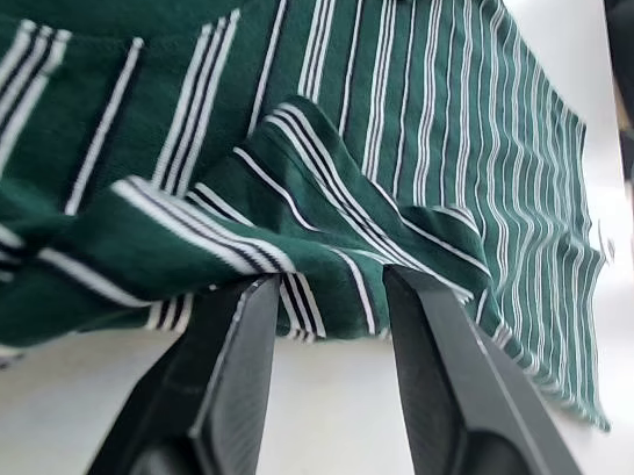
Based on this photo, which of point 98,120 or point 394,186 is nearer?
point 98,120

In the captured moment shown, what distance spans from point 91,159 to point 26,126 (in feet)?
0.049

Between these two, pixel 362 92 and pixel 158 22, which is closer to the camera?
pixel 158 22

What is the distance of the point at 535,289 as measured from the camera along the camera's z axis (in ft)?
0.836

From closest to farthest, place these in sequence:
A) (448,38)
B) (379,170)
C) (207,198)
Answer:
1. (207,198)
2. (379,170)
3. (448,38)

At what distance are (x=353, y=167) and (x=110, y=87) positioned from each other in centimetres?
8.6

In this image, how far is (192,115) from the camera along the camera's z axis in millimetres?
116

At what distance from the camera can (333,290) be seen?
4.33 inches

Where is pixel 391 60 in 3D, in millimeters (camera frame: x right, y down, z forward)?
(39, -90, 191)

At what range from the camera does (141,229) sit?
0.258 feet

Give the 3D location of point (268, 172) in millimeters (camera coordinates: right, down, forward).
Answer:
(-16, -22, 121)

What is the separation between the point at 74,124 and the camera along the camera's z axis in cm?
9.6

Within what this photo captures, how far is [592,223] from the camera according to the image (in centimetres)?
37.1

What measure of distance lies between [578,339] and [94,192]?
35.2cm

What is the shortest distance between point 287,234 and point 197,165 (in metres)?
0.035

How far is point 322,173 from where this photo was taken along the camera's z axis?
0.442ft

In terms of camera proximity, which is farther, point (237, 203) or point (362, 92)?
point (362, 92)

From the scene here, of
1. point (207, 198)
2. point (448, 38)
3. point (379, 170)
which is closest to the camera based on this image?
point (207, 198)

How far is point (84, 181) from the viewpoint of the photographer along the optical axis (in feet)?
0.305

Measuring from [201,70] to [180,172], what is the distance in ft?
0.122

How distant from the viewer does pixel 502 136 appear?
0.254 metres

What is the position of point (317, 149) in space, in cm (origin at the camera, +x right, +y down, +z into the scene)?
(0.0, -3.3, 13.5)

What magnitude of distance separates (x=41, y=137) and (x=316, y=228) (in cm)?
8.0
